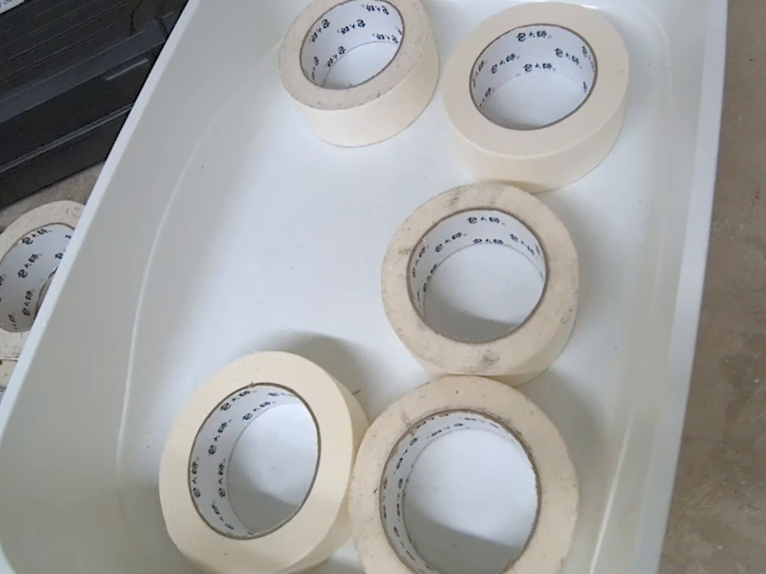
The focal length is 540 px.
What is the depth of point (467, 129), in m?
0.343
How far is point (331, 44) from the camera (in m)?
0.427
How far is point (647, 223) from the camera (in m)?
0.327
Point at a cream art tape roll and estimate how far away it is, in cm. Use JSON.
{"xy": [535, 89], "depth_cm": 38.8}
